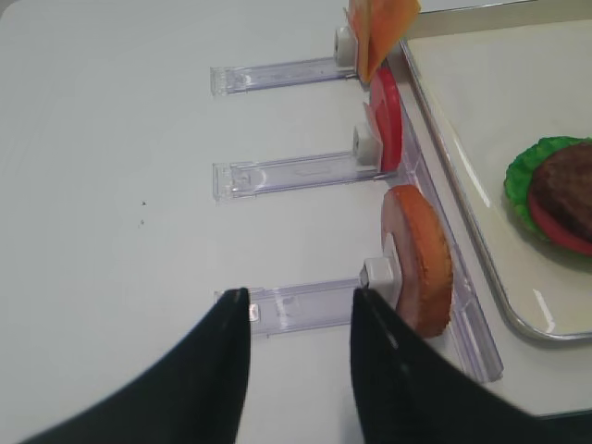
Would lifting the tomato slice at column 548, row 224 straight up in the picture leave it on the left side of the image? no
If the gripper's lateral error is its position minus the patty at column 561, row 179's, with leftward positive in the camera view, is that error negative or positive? positive
